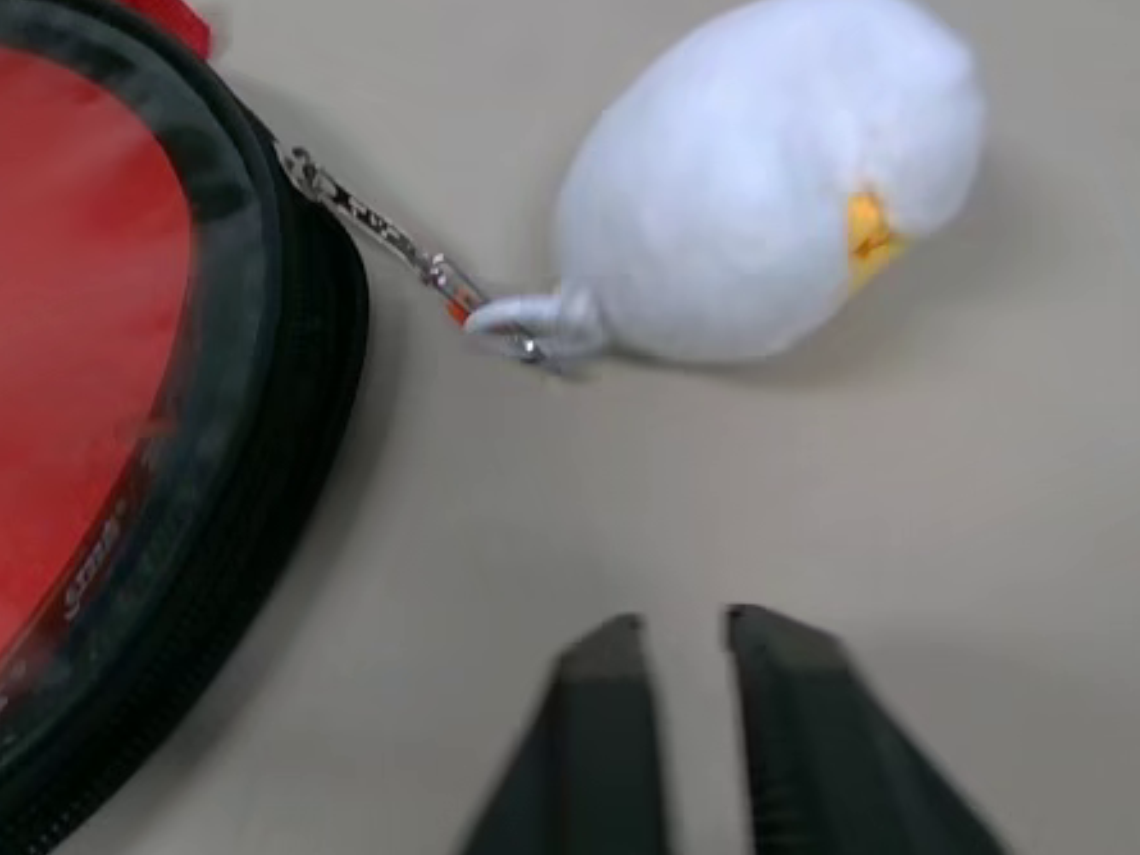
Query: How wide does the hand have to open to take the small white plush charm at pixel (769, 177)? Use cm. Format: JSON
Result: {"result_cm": 4.5}
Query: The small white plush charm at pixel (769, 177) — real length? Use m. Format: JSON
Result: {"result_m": 0.073}
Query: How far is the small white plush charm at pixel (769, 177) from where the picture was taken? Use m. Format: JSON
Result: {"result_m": 0.133}
